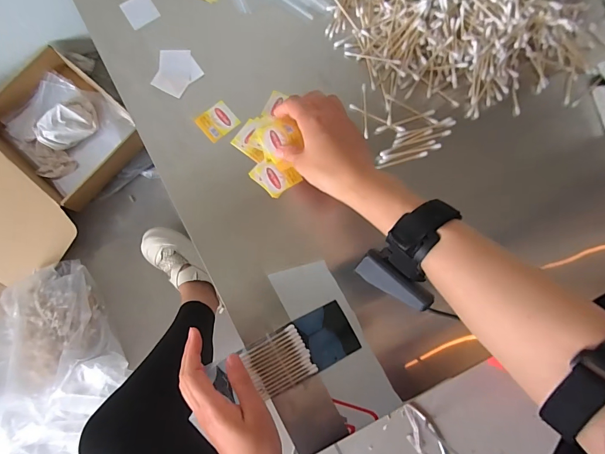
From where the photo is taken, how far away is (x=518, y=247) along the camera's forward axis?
1.034 meters

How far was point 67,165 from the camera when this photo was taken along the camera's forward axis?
2.746 ft

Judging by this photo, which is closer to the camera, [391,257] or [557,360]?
[557,360]

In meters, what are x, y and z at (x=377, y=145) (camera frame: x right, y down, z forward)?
(0.085, -0.096, 0.447)

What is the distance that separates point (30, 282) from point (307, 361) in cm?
67.6

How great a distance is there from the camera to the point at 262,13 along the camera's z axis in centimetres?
46.4

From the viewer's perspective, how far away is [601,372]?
0.224 m

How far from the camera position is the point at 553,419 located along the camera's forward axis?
24.7 centimetres

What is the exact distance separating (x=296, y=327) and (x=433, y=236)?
185mm

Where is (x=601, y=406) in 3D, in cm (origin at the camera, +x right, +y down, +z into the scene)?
(16.9, 10.4, 22.5)

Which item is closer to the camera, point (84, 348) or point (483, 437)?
point (84, 348)

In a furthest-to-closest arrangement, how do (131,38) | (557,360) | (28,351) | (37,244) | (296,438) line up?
(37,244)
(28,351)
(131,38)
(296,438)
(557,360)

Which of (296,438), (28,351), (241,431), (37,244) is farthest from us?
(37,244)

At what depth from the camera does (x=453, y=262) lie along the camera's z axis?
0.286 metres

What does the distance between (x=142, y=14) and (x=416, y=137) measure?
0.377m

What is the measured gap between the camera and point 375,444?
824 millimetres

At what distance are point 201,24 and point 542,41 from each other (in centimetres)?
41.5

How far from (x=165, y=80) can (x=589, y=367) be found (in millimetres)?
477

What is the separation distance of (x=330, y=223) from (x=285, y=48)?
224mm

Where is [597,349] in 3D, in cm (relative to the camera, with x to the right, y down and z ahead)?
(16.9, 7.2, 22.9)

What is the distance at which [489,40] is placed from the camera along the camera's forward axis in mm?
440

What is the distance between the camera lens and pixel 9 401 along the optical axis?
1.869 ft

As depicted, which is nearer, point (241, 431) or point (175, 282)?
point (241, 431)
